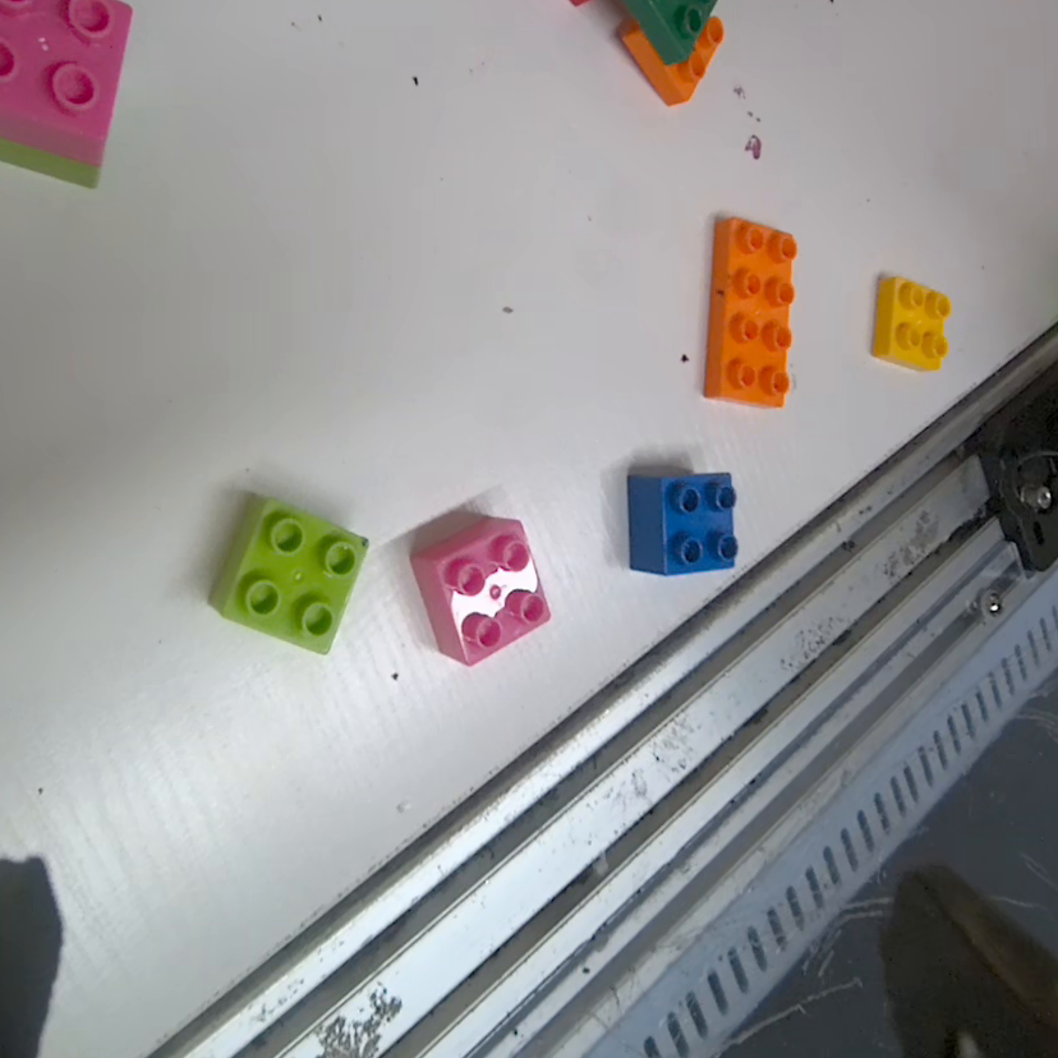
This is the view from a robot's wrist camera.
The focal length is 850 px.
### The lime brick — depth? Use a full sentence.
Looking through the camera, the lime brick is about 22.8 cm away.

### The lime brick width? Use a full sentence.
The width across the lime brick works out to 3.5 cm.

